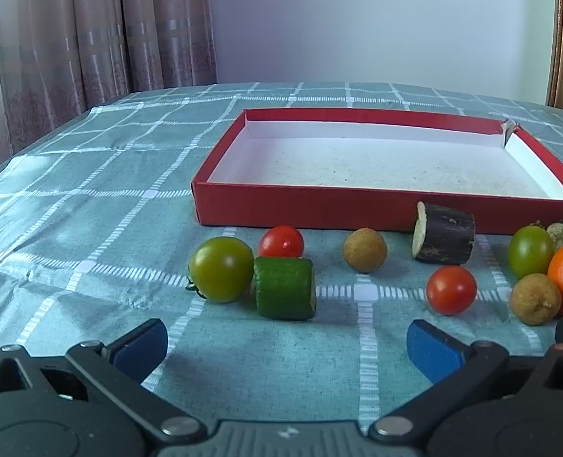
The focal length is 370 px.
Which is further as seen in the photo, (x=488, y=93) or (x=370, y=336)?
(x=488, y=93)

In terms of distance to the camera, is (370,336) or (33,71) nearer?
(370,336)

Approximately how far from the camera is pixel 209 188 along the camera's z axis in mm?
240

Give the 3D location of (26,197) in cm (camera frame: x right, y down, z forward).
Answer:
(-27.6, -3.5, 32.3)

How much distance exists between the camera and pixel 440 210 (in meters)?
0.21

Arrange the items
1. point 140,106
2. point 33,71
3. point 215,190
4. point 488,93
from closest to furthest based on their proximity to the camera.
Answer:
point 215,190 < point 140,106 < point 33,71 < point 488,93

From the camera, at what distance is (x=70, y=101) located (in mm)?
827

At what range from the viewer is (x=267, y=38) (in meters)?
1.21

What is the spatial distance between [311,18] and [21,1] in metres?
0.93

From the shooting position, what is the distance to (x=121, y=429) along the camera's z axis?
0.06 m

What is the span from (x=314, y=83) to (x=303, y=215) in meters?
0.52

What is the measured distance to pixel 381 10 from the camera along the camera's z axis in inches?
39.63

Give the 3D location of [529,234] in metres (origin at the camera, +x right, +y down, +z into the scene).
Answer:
(0.153, 0.003, 0.187)

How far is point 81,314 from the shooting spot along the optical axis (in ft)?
0.59

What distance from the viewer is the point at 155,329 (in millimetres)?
129

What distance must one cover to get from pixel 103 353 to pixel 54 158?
1.405 feet

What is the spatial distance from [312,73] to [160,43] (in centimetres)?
56.3

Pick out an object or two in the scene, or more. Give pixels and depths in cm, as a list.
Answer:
- worktop (54, 228): 26.6 cm
